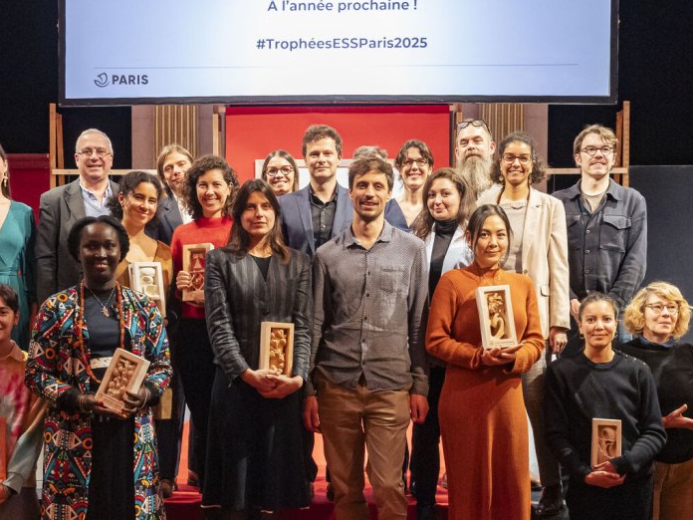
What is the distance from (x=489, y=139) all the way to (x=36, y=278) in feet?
6.97

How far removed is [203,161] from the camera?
409 cm

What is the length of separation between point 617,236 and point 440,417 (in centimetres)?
129

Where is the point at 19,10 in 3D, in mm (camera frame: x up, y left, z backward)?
(3096, 4079, -12479)

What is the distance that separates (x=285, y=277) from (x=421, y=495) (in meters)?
1.20

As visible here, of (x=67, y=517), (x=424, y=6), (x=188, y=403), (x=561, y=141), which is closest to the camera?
(x=67, y=517)

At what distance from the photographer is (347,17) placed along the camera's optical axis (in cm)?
492

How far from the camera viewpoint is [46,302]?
11.2ft

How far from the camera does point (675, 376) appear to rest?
13.2 feet

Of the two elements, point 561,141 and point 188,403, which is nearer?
point 188,403

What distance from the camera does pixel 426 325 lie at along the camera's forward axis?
3.90 meters

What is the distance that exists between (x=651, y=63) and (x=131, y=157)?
6386 millimetres

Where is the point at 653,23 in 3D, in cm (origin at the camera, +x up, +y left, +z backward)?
(284, -370, -1236)

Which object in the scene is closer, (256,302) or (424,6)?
(256,302)

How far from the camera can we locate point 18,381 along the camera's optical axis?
138 inches

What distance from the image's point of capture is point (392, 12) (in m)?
4.92

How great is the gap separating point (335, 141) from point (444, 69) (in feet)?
3.08

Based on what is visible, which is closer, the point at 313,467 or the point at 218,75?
the point at 313,467

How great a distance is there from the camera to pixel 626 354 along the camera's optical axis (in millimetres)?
4049

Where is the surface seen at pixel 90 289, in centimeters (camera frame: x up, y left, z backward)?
(-10, 89, -343)

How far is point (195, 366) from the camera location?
401 cm

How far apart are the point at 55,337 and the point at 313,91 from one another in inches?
81.6

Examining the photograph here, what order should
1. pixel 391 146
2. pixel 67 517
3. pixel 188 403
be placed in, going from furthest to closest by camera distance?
pixel 391 146 > pixel 188 403 > pixel 67 517
